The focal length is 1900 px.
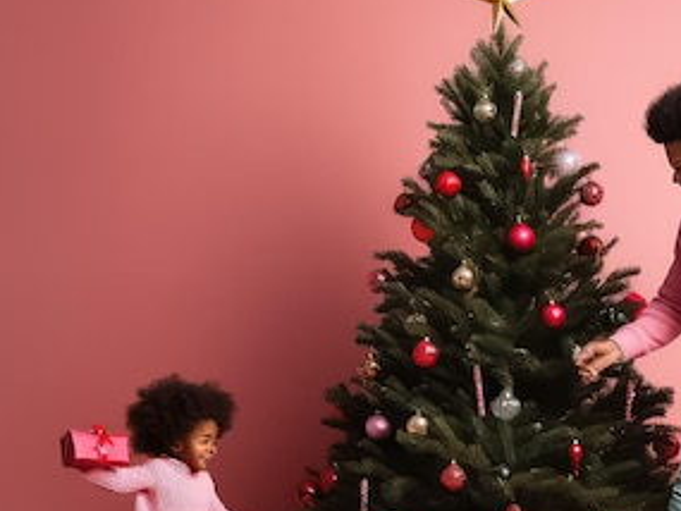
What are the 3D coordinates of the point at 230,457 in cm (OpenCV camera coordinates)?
(-32, 59, 554)

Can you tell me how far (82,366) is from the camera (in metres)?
5.55

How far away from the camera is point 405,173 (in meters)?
5.65

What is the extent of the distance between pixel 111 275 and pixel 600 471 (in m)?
1.71

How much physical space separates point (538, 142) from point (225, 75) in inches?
48.8

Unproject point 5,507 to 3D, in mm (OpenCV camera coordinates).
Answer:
(-974, 734, 5486)

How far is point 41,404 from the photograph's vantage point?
5531 mm

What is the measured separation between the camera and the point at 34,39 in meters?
5.67

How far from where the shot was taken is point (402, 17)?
5.70 meters

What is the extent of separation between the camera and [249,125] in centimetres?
566

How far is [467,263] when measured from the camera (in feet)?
15.4

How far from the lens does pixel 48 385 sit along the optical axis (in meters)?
5.54

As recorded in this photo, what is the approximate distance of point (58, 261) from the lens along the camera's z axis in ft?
18.3

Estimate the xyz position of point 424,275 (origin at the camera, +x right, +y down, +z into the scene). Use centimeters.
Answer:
(21, 5, 489)

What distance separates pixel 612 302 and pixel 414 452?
63 cm

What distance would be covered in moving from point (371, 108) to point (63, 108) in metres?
0.92

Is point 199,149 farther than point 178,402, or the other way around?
point 199,149

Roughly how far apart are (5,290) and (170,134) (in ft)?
2.20

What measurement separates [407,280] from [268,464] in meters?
0.91

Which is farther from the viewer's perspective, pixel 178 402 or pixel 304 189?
pixel 304 189
